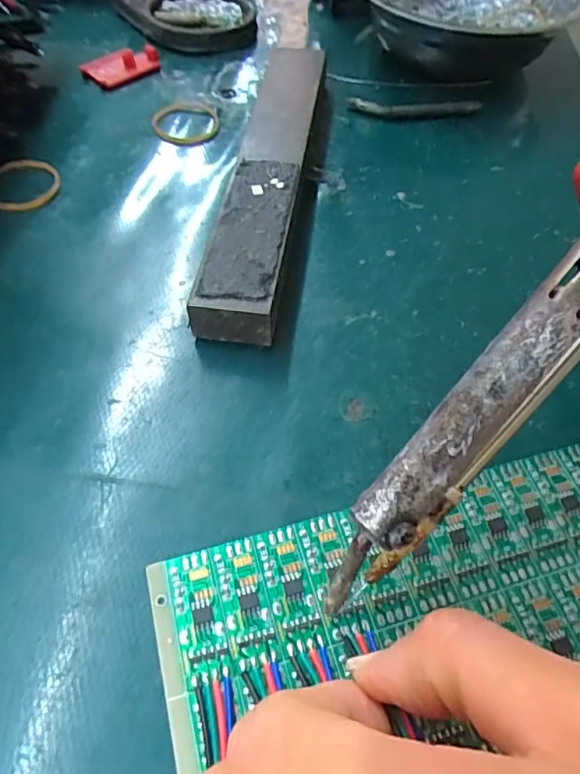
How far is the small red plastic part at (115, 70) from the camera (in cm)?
31.1
